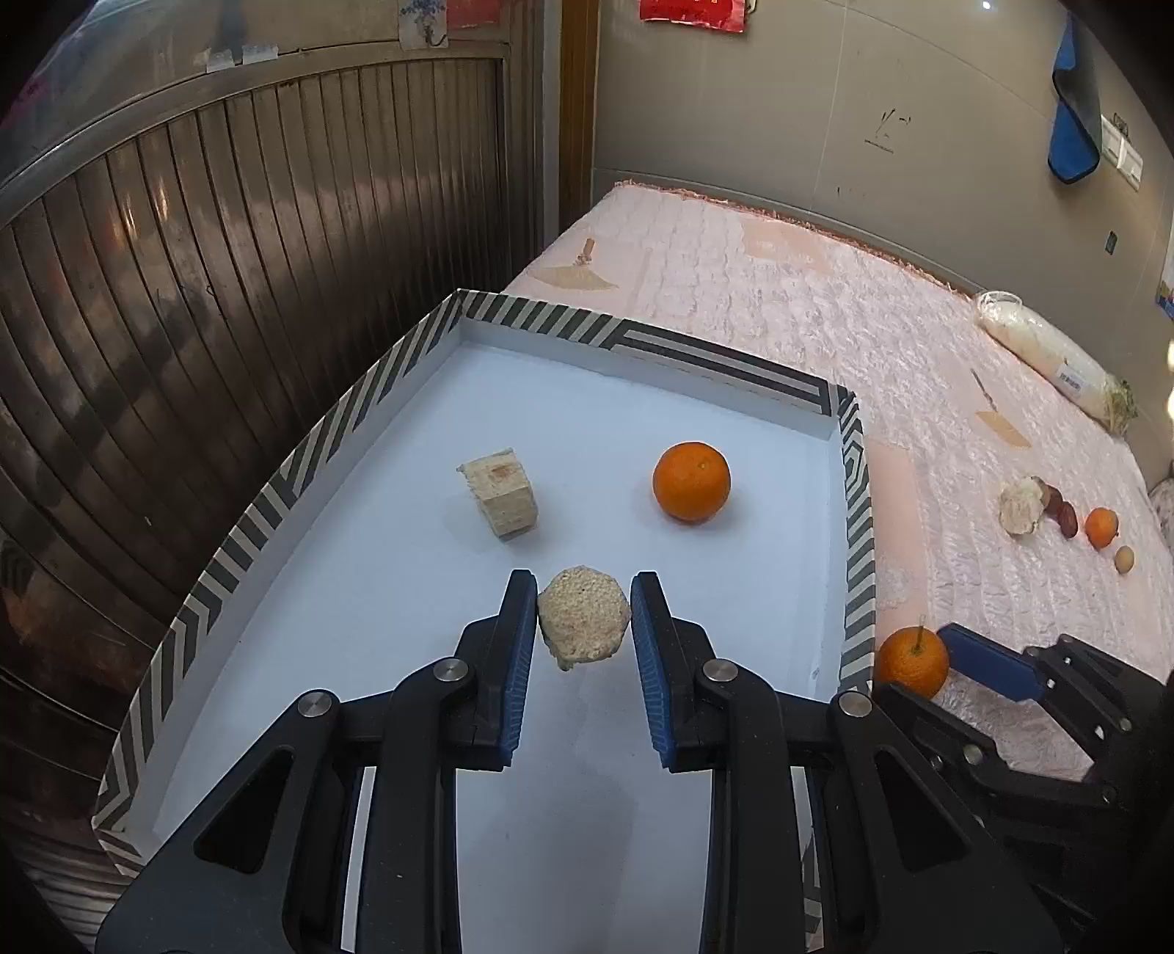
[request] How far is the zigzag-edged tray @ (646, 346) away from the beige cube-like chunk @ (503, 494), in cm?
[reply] Around 11.6cm
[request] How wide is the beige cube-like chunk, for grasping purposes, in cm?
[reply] Around 2.0cm
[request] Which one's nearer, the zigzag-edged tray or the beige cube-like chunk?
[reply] The beige cube-like chunk
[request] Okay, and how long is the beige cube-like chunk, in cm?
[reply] Around 3.3cm
